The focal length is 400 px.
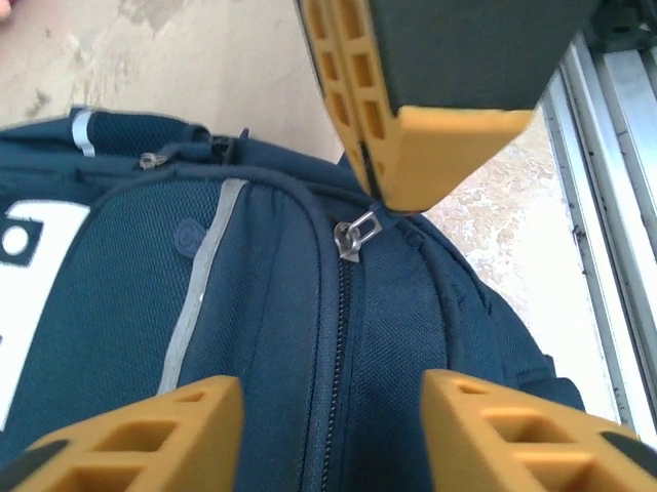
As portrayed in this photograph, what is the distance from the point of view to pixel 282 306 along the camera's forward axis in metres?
0.122

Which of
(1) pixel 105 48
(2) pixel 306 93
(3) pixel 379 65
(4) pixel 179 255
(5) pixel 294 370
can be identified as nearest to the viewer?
(3) pixel 379 65

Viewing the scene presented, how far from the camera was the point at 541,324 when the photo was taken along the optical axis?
0.223m

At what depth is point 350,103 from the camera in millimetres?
107

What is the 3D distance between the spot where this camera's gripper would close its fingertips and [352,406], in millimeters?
24

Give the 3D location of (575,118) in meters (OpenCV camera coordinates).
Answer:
(0.171, -0.085, 0.270)

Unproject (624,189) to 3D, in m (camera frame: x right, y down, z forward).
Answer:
(0.184, -0.033, 0.242)

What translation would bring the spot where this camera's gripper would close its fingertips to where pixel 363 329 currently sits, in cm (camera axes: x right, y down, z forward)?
(1.1, -0.8, 2.7)

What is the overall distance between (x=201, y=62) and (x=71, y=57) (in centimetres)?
14.9

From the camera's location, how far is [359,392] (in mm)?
115

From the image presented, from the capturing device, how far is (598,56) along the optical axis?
0.282 meters

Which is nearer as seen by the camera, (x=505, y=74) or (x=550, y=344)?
(x=505, y=74)

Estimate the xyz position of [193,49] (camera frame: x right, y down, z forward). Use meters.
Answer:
(-0.120, -0.178, 0.365)

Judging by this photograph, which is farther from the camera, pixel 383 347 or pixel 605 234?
pixel 605 234

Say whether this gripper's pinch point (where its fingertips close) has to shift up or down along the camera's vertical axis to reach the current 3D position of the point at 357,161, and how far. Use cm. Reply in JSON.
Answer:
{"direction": "up", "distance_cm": 5.8}

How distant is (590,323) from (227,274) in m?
0.201

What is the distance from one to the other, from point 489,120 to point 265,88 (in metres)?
0.275

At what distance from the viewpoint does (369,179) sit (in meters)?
0.116

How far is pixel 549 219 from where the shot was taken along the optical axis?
0.244 metres

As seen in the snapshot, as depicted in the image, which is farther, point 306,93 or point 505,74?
point 306,93

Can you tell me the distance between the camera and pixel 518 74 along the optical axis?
0.086 metres

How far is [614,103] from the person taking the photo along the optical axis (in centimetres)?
26.6

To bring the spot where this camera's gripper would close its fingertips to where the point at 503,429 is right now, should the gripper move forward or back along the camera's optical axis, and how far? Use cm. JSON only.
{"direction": "back", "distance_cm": 2.1}

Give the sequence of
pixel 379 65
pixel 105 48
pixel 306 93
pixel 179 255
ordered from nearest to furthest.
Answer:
1. pixel 379 65
2. pixel 179 255
3. pixel 306 93
4. pixel 105 48

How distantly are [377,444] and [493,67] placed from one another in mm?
101

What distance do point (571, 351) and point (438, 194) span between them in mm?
162

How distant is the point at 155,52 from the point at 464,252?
0.333 m
